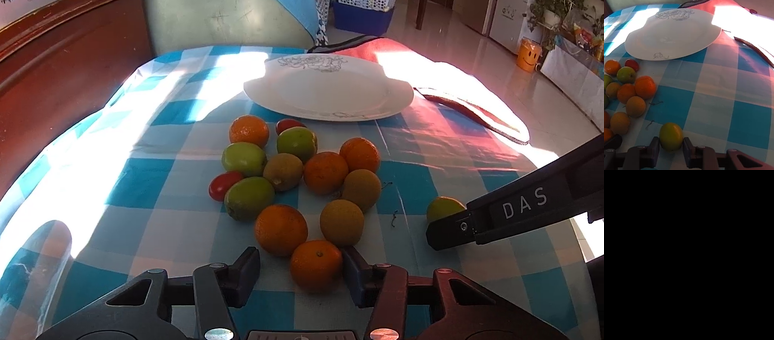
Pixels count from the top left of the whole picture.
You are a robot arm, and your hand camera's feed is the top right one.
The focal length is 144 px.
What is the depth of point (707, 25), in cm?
25.2
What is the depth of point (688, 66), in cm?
22.3
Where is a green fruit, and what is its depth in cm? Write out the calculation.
Pixel: (671, 136)
Endpoints: (668, 122), (674, 150)
Size in pixels = sqrt((674 - 668)^2 + (150 - 122)^2) = 29 px
Real size ≈ 2.9 cm
Distance = focal length * real size / size in pixels = 144 * 2.9 / 29 = 14.4 cm
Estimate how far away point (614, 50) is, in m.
0.30
